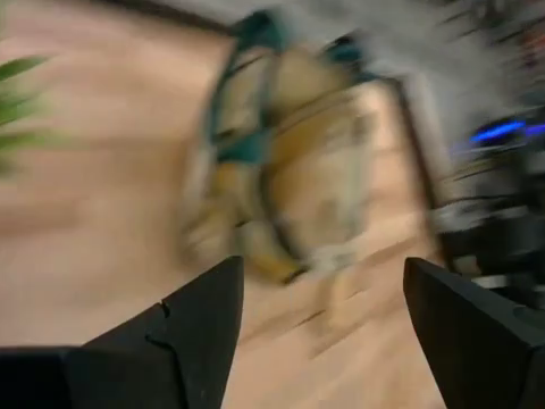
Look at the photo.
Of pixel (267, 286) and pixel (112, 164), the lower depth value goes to pixel (112, 164).
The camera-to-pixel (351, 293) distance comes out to 48.7 centimetres.
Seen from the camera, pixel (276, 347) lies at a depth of 38.9 centimetres.
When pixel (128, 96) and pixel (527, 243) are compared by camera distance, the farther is pixel (527, 243).
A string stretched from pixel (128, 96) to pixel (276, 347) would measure 29.0 centimetres.
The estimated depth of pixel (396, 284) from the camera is 56.3 centimetres.
